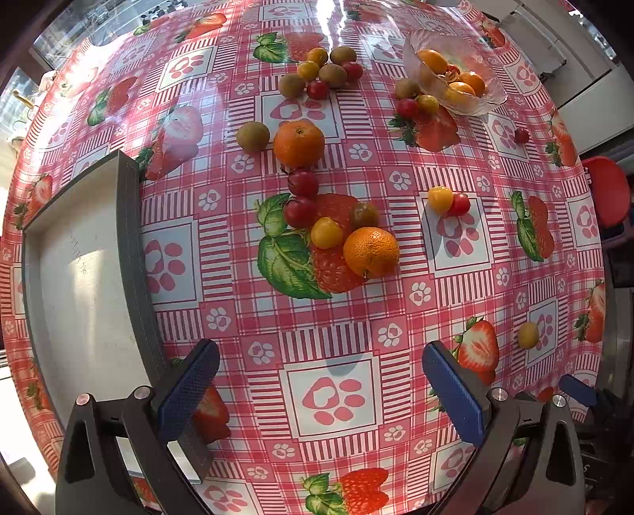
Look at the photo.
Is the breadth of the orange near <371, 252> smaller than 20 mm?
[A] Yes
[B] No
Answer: B
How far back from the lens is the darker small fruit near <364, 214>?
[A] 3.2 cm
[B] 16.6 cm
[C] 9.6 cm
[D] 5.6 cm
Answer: B
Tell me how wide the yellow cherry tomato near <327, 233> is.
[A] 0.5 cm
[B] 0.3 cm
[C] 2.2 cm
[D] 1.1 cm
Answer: C
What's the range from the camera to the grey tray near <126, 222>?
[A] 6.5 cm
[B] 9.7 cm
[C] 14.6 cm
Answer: C
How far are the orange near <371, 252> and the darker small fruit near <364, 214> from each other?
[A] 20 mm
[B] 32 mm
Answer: B
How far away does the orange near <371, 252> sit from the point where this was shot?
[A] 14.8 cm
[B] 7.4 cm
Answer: A
